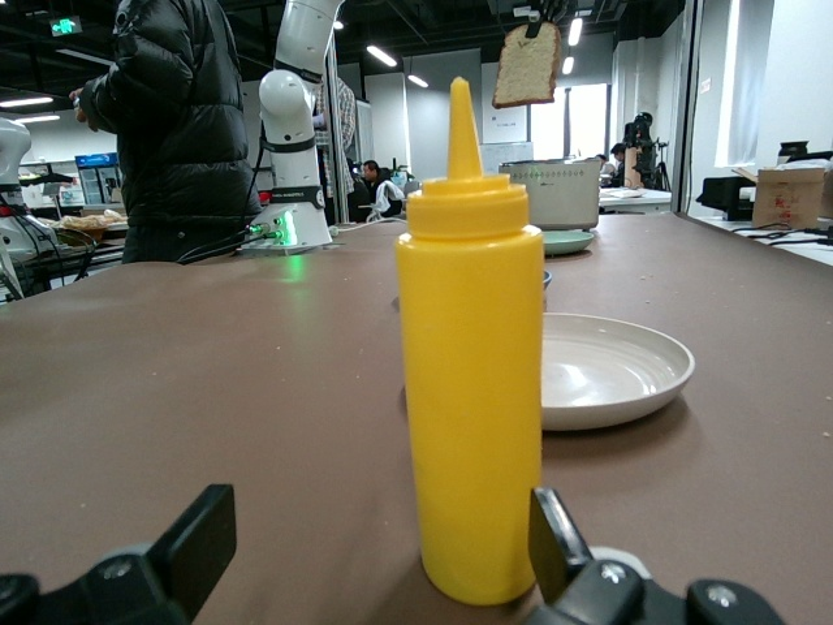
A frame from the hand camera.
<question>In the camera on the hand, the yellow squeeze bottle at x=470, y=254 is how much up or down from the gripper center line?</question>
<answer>3.1 inches up.</answer>
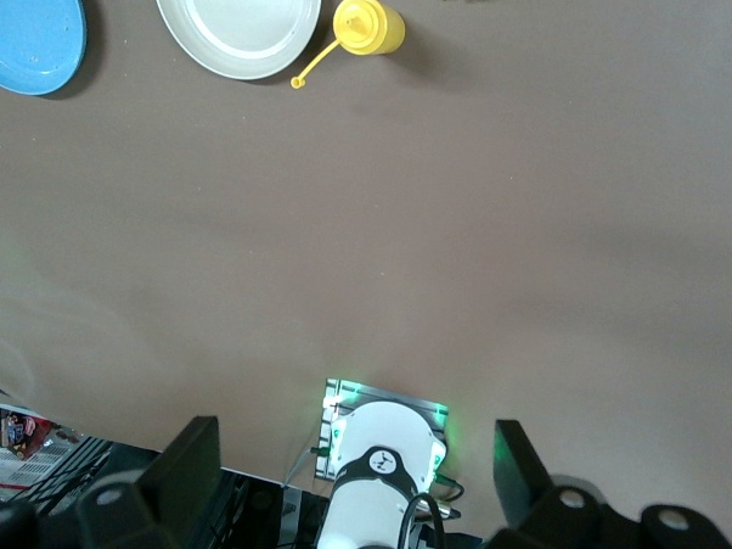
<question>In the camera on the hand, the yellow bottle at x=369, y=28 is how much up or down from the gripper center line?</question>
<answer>8.8 inches up.</answer>
